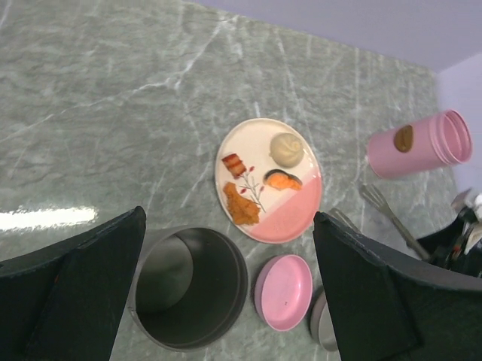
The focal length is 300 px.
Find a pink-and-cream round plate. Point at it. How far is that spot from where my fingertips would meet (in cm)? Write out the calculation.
Where the fingertips would meet: pixel (228, 217), depth ≈ 14.9 cm
Pink-and-cream round plate: pixel (301, 214), depth ≈ 51.0 cm
Ahead = object depth − fingertip depth = 51.0 − 14.9 = 36.1 cm
Right of the fingertips ≈ 11.3 cm
Down from the fingertips ≈ 3.8 cm
Total distance = √(ahead² + right² + down²) = √(36.1² + 11.3² + 3.8²) = 38.0 cm
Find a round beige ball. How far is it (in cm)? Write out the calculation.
Pixel: (286, 147)
Edges: (286, 132), (286, 168)
Apparent size = 168 − 132 = 36 px
Real size ≈ 5.9 cm
Depth = focal length × real size / apparent size = 300 × 5.9 / 36 = 49.2 cm
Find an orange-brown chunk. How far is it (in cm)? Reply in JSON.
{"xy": [242, 207], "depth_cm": 41.8}
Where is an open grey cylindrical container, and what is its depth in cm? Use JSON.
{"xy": [189, 297], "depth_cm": 37.7}
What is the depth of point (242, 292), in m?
0.279
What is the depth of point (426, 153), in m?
0.540
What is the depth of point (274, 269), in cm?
45.7
